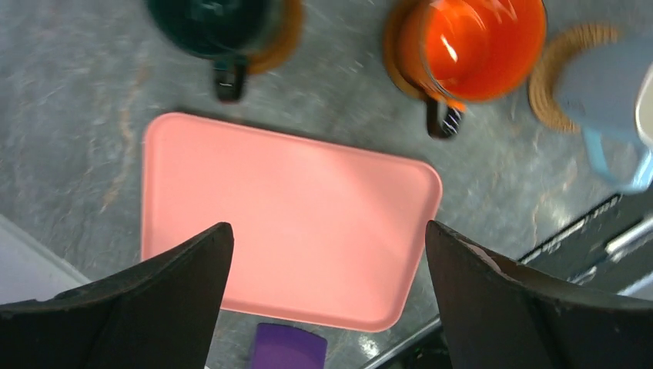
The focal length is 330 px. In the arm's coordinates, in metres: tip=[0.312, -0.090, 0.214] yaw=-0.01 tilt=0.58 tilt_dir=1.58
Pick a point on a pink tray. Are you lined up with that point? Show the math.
Pink tray: at (327, 205)
Spot straight below the gripper: (331, 145)
Gap right in the image ≈ -0.004 m
Gap up in the image ≈ -0.067 m
Image right, in the arm's axes = (cos(yaw), sin(yaw)) = (cos(-0.01), sin(-0.01)) = (1.000, -0.010)
Image up, in the arm's axes = (-sin(yaw), cos(yaw)) = (0.010, 1.000)
Move = gap right * image right + gap up * image up = -0.004 * (1.000, -0.010) + (-0.067) * (0.010, 1.000) = (-0.005, -0.067) m
New position = tip + move = (0.312, -0.090) + (-0.005, -0.067) = (0.307, -0.157) m
Distance to move = sqrt((-0.005)^2 + (-0.067)^2) = 0.067 m
Lined up (within 0.02 m)? 0.067 >= 0.02, so no
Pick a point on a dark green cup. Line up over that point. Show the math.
Dark green cup: at (239, 22)
Spot straight below the gripper: (331, 145)
Gap right in the image ≈ -0.081 m
Gap up in the image ≈ 0.115 m
Image right, in the arm's axes = (cos(yaw), sin(yaw)) = (cos(-0.01), sin(-0.01)) = (1.000, -0.010)
Image up, in the arm's axes = (-sin(yaw), cos(yaw)) = (0.010, 1.000)
Move = gap right * image right + gap up * image up = -0.081 * (1.000, -0.010) + 0.115 * (0.010, 1.000) = (-0.080, 0.116) m
New position = tip + move = (0.312, -0.090) + (-0.080, 0.116) = (0.232, 0.026) m
Distance to move = sqrt((-0.080)^2 + 0.116^2) = 0.141 m
Lined up already (within 0.02 m)? 0.141 >= 0.02, so no
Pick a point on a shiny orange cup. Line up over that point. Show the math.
Shiny orange cup: at (470, 45)
Spot straight below the gripper: (331, 145)
Gap right in the image ≈ 0.130 m
Gap up in the image ≈ 0.094 m
Image right, in the arm's axes = (cos(yaw), sin(yaw)) = (cos(-0.01), sin(-0.01)) = (1.000, -0.010)
Image up, in the arm's axes = (-sin(yaw), cos(yaw)) = (0.010, 1.000)
Move = gap right * image right + gap up * image up = 0.130 * (1.000, -0.010) + 0.094 * (0.010, 1.000) = (0.131, 0.093) m
New position = tip + move = (0.312, -0.090) + (0.131, 0.093) = (0.443, 0.003) m
Distance to move = sqrt(0.131^2 + 0.093^2) = 0.161 m
Lined up already (within 0.02 m)? 0.161 >= 0.02, so no
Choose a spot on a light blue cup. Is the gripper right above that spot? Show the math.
Light blue cup: at (604, 88)
Spot straight below the gripper: (331, 145)
Gap right in the image ≈ 0.202 m
Gap up in the image ≈ 0.057 m
Image right, in the arm's axes = (cos(yaw), sin(yaw)) = (cos(-0.01), sin(-0.01)) = (1.000, -0.010)
Image up, in the arm's axes = (-sin(yaw), cos(yaw)) = (0.010, 1.000)
Move = gap right * image right + gap up * image up = 0.202 * (1.000, -0.010) + 0.057 * (0.010, 1.000) = (0.203, 0.055) m
New position = tip + move = (0.312, -0.090) + (0.203, 0.055) = (0.515, -0.035) m
Distance to move = sqrt(0.203^2 + 0.055^2) = 0.210 m
Lined up (within 0.02 m)? 0.210 >= 0.02, so no
